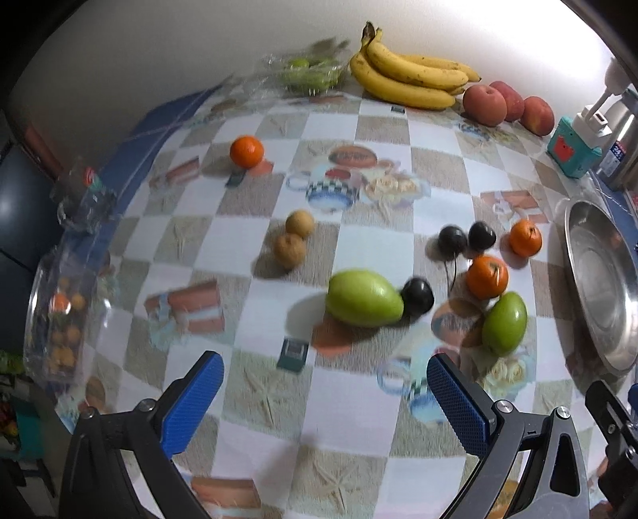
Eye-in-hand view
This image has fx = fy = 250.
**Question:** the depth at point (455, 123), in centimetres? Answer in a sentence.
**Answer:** The distance between the lens and point (455, 123) is 26.8 cm.

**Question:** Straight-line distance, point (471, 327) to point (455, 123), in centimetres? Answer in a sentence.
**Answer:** The distance from point (471, 327) to point (455, 123) is 29.8 cm.

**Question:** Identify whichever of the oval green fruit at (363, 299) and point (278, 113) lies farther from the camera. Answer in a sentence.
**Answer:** In terms of distance to the camera, between the oval green fruit at (363, 299) and point (278, 113) the larger belongs to point (278, 113).

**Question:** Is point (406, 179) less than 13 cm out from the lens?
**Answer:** no

